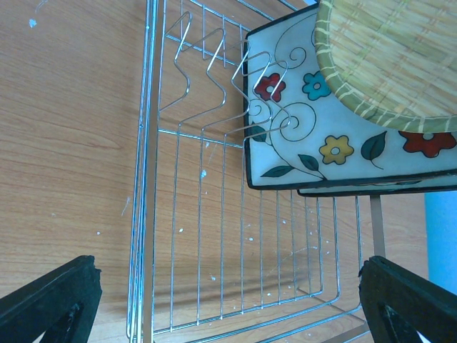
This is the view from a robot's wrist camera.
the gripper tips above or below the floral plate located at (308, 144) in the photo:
below
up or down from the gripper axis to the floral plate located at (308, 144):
down
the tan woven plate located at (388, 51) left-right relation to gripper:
right
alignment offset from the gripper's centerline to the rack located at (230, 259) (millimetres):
right 2, down 170
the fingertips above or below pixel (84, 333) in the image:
above
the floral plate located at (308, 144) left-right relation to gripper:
right
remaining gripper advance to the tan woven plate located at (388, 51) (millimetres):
176
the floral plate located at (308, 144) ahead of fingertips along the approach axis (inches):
8.8
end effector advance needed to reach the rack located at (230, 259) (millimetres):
197
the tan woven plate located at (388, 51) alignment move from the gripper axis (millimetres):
right 129, up 66
